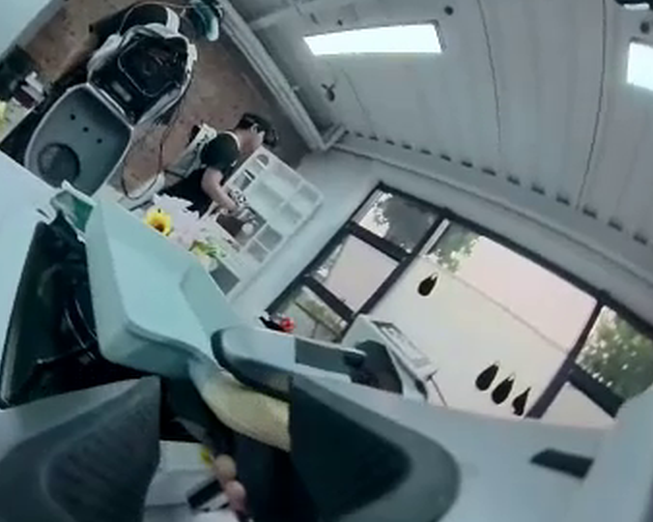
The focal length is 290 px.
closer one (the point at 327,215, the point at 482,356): The point at 482,356
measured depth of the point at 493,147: 2.6 meters
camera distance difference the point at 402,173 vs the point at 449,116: 0.9 meters
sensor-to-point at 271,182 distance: 3.6 meters
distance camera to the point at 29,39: 1.3 meters
